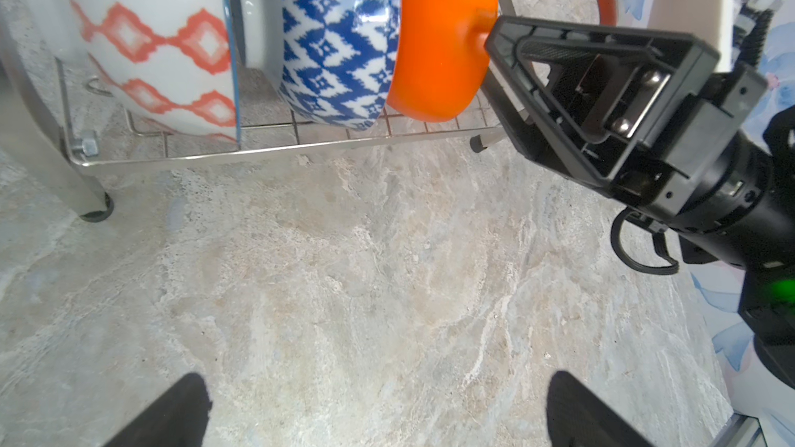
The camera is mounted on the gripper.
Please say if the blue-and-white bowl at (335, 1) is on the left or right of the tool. left
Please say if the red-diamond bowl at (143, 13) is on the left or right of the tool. left
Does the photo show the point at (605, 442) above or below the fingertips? below
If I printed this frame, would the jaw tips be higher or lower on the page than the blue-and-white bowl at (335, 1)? lower
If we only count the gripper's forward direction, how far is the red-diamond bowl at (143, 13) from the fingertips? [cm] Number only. 4.9
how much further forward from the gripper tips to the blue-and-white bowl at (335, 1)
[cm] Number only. 8.6
